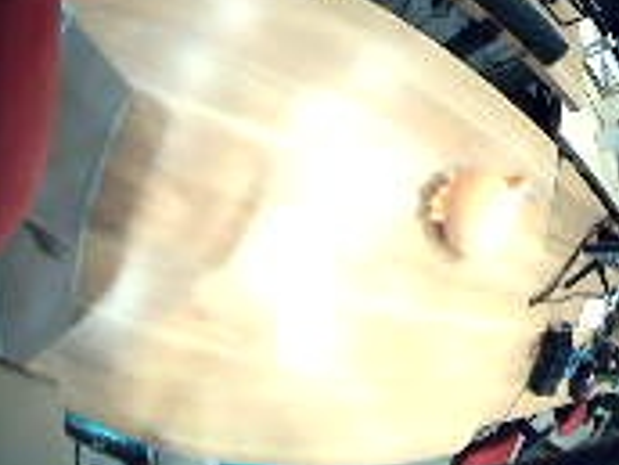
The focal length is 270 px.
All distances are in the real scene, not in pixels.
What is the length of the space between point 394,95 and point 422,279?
0.279 metres

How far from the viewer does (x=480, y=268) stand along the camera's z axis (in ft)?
1.325

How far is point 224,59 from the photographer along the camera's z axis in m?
0.292

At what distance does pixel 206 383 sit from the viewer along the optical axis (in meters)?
0.336

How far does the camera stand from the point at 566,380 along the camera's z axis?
1.997 feet

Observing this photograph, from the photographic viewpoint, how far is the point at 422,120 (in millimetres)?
352

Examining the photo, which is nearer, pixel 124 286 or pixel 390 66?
pixel 124 286

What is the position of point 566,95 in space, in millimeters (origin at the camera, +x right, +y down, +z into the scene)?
(532, -277, 346)

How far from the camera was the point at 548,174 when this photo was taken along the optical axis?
42.4 cm

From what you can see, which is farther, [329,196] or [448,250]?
[448,250]

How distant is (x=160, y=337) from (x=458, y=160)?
0.498 m

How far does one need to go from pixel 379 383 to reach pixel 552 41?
649 millimetres

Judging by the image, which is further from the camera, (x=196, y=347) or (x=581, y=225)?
(x=581, y=225)

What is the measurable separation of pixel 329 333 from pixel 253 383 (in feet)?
0.414

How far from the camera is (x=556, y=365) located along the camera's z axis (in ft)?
1.599

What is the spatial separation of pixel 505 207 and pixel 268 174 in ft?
1.013

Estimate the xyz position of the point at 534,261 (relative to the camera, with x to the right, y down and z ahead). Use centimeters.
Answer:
(46.0, 7.6, 43.5)

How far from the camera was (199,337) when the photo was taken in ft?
1.076

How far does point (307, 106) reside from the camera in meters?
0.319

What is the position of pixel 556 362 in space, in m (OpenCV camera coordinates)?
(0.625, 0.378, 0.486)

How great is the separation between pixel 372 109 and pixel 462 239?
0.719ft
